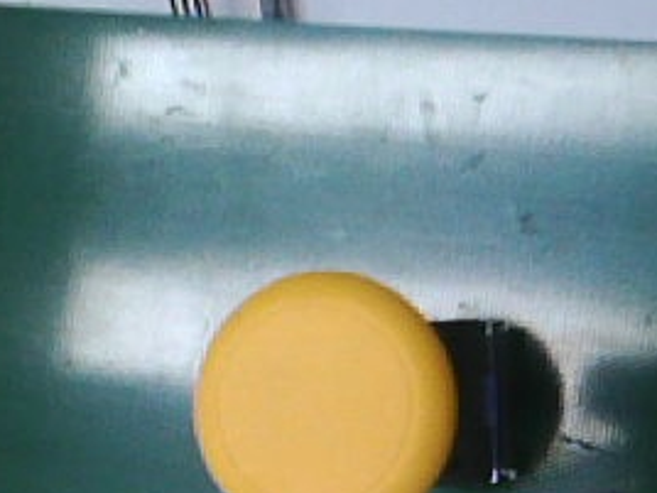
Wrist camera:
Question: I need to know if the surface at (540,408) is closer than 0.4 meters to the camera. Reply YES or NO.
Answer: YES

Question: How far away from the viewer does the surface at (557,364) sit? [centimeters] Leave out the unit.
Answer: 22.6

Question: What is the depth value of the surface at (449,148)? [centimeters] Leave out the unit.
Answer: 23.7

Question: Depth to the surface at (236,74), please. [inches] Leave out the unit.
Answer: 9.9

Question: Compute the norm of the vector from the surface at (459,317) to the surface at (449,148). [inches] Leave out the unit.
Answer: 1.3

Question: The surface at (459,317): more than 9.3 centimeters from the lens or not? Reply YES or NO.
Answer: YES

